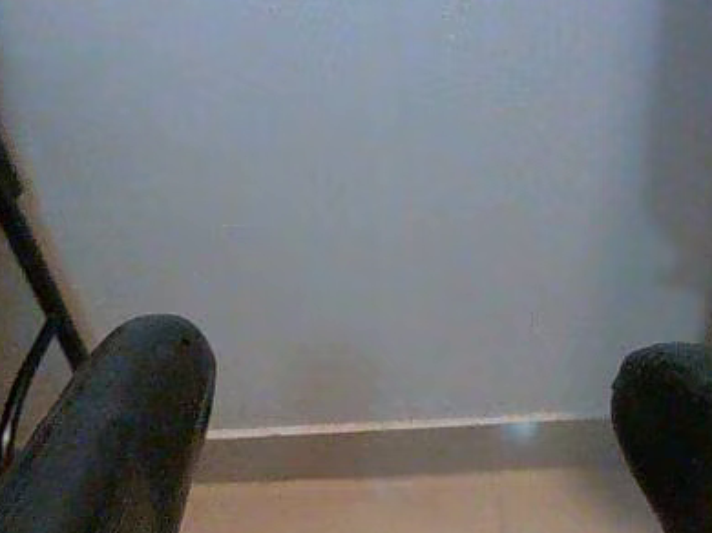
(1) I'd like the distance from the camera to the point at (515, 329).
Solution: 851 millimetres.
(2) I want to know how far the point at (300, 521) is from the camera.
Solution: 945 millimetres.
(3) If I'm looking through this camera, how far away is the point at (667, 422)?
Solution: 88 millimetres.
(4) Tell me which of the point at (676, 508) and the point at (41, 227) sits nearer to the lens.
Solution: The point at (676, 508).
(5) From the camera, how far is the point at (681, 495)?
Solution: 84 millimetres.
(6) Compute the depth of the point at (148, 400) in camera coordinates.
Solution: 78 millimetres.
